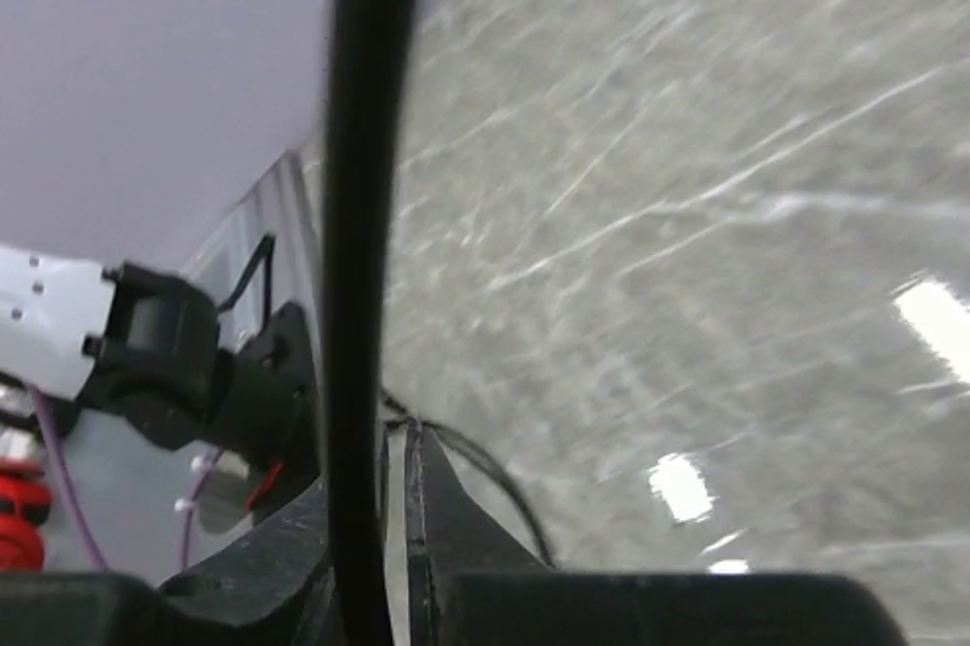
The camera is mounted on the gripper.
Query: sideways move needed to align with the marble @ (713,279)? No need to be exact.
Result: I'd say 13 centimetres to the right.
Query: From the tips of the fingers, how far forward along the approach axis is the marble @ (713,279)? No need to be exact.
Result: Close to 16 centimetres.
